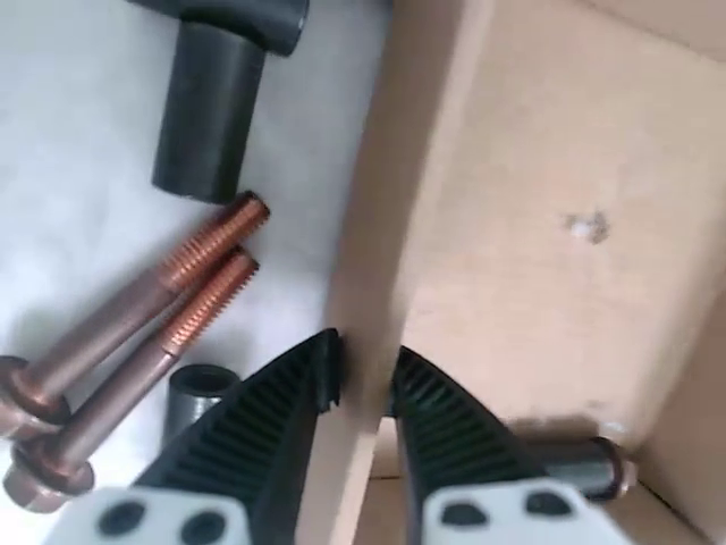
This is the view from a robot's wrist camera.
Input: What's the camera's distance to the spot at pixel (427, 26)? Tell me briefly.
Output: About 10.9 cm from the camera.
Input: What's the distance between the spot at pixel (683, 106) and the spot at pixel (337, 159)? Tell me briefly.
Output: Best guess: 11.6 cm.
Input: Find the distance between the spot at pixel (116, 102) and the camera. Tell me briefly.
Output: It's roughly 11.7 cm from the lens.
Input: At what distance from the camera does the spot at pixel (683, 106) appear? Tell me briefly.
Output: Somewhere near 16.7 cm.
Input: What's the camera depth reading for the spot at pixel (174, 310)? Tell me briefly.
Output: The depth is 13.7 cm.
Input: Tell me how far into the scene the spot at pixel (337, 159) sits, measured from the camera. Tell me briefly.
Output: It's about 14.1 cm away.
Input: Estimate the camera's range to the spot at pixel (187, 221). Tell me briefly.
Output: 13.1 cm from the camera.
